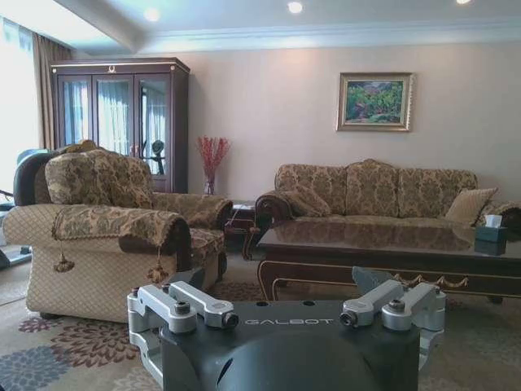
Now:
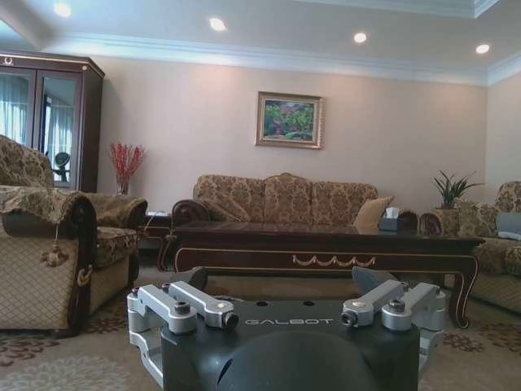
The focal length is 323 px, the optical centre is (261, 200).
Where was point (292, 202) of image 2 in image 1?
[376, 191]
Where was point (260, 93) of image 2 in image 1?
[341, 74]
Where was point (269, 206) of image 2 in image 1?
[351, 196]
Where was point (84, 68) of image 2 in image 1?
[172, 67]
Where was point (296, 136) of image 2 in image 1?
[382, 118]
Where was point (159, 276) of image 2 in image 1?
[243, 265]
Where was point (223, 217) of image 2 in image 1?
[304, 212]
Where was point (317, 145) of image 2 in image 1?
[406, 127]
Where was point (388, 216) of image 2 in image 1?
[487, 224]
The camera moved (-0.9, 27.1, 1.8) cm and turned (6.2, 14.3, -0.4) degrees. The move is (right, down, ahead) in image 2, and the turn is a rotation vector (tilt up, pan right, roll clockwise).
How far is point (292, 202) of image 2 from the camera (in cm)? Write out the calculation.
Match in image 1: (376, 191)
Lens distortion: small
With the camera's turn undone = (376, 191) rotated by (-6.2, -14.3, 0.4) degrees = (291, 226)
Disparity in y = 226 - 202 = 24 px
Pixels from centre = 226 - 200 = 26 px
Depth = (focal length × move down - pixels from centre × move ahead) / disparity = (323 × 27.1 - 26 × 1.8) / 24 = (8753.3 - 46.8) / 24 = 8706.5 / 24 = 362.8 cm
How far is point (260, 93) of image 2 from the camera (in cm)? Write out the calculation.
Match in image 1: (341, 74)
Lens distortion: small
With the camera's turn undone = (341, 74) rotated by (-6.2, -14.3, 0.4) degrees = (258, 116)
Disparity in y = 116 - 93 = 23 px
Pixels from centre = 116 - 200 = -84 px
Depth = (focal length × move down - pixels from centre × move ahead) / disparity = (323 × 27.1 - (-84) × 1.8) / 23 = (8753.3 - (-151.2)) / 23 = 8904.5 / 23 = 387.2 cm
